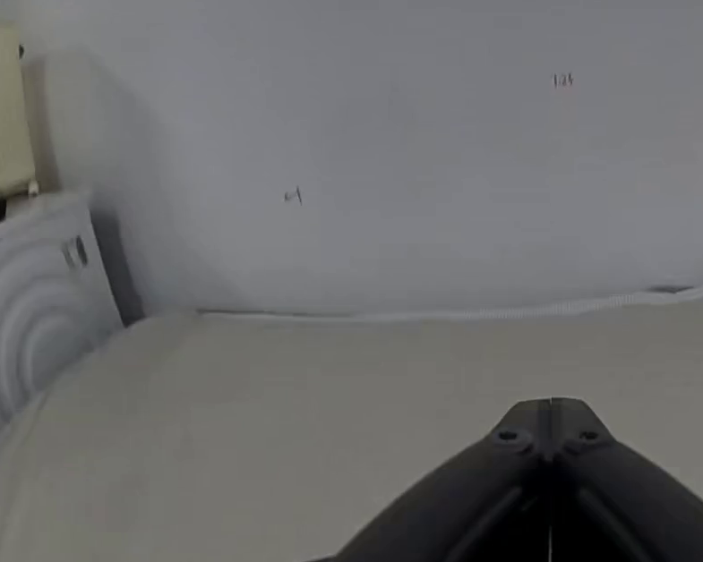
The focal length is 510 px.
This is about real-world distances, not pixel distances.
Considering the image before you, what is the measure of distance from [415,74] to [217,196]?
59.8 centimetres

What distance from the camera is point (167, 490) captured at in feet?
2.34

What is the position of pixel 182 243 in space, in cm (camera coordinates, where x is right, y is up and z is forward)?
(-47.2, 8.4, 140.0)

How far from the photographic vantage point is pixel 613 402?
25.98 inches

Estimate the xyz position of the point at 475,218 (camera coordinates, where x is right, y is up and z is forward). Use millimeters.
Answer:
(267, 134, 1077)

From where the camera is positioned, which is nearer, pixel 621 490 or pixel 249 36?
pixel 621 490

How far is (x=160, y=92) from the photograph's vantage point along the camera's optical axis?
125.2cm

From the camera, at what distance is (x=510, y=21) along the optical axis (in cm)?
88.9

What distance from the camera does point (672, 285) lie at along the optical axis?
0.98m

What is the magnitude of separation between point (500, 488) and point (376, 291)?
1152 mm

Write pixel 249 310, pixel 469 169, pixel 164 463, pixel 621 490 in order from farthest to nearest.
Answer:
pixel 249 310, pixel 469 169, pixel 164 463, pixel 621 490

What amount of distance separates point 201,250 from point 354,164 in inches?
20.32

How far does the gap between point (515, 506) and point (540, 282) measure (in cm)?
107.8

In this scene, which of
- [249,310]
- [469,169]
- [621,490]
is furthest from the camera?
[249,310]

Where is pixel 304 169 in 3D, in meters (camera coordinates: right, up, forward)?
(-0.116, 0.250, 1.178)

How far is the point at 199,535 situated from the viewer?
62.6 centimetres

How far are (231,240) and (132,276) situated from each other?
0.43 m

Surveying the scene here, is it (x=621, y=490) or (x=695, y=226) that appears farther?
(x=695, y=226)

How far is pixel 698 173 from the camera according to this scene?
0.86 metres

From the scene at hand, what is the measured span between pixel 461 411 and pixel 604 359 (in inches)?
10.02

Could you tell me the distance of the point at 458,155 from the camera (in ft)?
3.40

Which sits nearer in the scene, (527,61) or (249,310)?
(527,61)

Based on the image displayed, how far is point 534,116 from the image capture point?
948 mm
